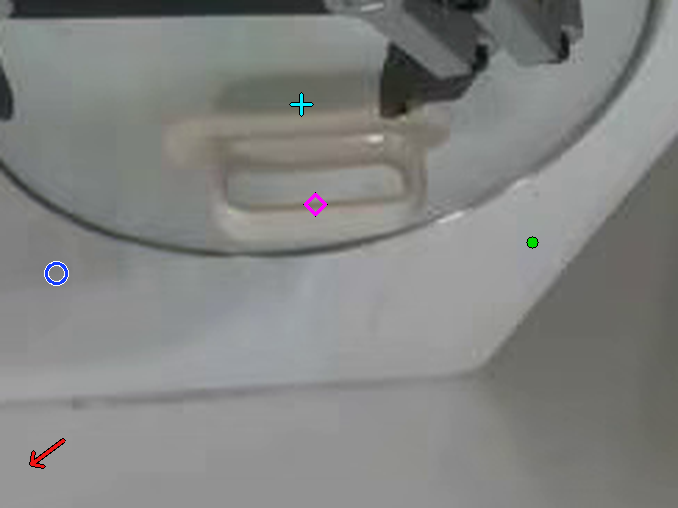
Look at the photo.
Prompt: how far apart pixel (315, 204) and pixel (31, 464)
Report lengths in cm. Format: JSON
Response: {"answer_cm": 41.4}

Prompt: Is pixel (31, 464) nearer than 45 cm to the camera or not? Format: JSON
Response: {"answer": false}

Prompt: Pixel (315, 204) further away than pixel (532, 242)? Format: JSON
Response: {"answer": false}

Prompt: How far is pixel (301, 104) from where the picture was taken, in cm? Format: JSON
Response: {"answer_cm": 39.8}

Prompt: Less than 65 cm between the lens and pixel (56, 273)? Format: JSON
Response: {"answer": true}

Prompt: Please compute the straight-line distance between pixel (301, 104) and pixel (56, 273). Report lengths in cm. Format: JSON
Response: {"answer_cm": 19.4}

